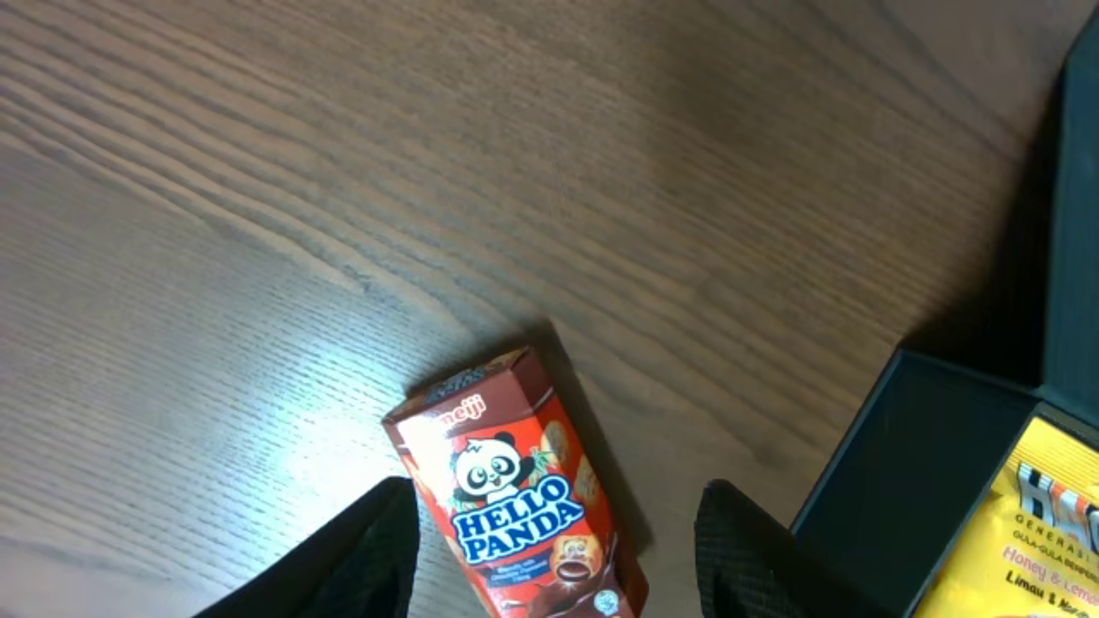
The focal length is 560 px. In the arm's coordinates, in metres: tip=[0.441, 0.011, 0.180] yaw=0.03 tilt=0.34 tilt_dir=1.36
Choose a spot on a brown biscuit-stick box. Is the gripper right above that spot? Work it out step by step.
Brown biscuit-stick box: pixel (483, 435)
Going straight down, the gripper lands at: (520, 330)
Error right in the picture ≈ -0.017 m
Error up in the picture ≈ -0.041 m
Picture right, in the arm's axes = (cos(yaw), sin(yaw)) = (cos(0.03), sin(0.03)) = (1.000, 0.030)
Picture up, in the arm's axes = (-sin(yaw), cos(yaw)) = (-0.030, 1.000)
Move = error right × picture right + error up × picture up = -0.017 × (1.000, 0.030) + (-0.041) × (-0.030, 1.000) = (-0.016, -0.042) m
Goal = tip + move = (0.441, 0.011) + (-0.016, -0.042) = (0.425, -0.031) m
Length of the move = √((-0.016)² + (-0.042)²) = 0.045 m
Lined up (within 0.02 m)? 0.045 ≥ 0.02, so no
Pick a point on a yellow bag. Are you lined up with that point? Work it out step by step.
Yellow bag: pixel (1020, 572)
Going straight down, the gripper lands at: (520, 330)
Error right in the picture ≈ 0.201 m
Error up in the picture ≈ -0.088 m
Picture right, in the arm's axes = (cos(yaw), sin(yaw)) = (cos(0.03), sin(0.03)) = (1.000, 0.030)
Picture up, in the arm's axes = (-sin(yaw), cos(yaw)) = (-0.030, 1.000)
Move = error right × picture right + error up × picture up = 0.201 × (1.000, 0.030) + (-0.088) × (-0.030, 1.000) = (0.204, -0.082) m
Goal = tip + move = (0.441, 0.011) + (0.204, -0.082) = (0.645, -0.071) m
Length of the move = √(0.204² + (-0.082)²) = 0.220 m
Lined up (within 0.02 m)? 0.220 ≥ 0.02, so no
